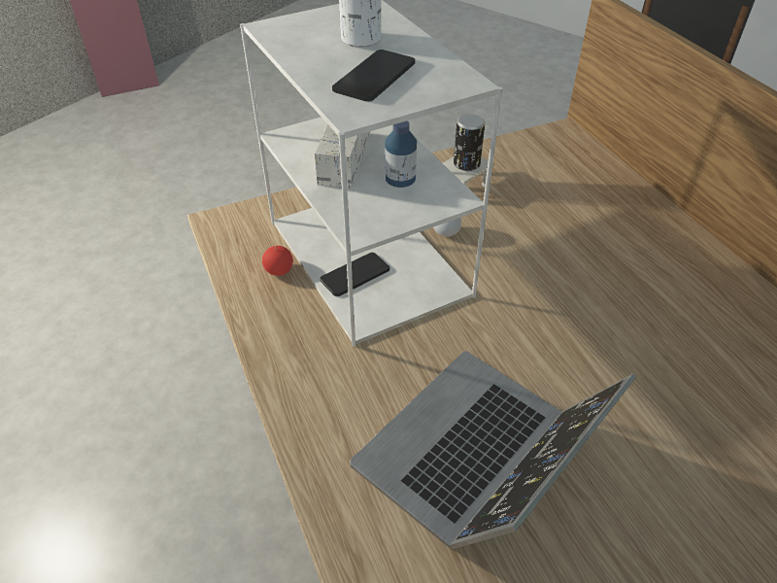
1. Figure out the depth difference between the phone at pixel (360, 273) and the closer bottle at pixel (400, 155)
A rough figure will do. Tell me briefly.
Roughly 0.2 metres.
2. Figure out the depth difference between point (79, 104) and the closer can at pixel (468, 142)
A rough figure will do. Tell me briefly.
Roughly 2.2 metres.
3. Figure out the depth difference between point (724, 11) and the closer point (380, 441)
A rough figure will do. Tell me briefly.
Roughly 1.6 metres.
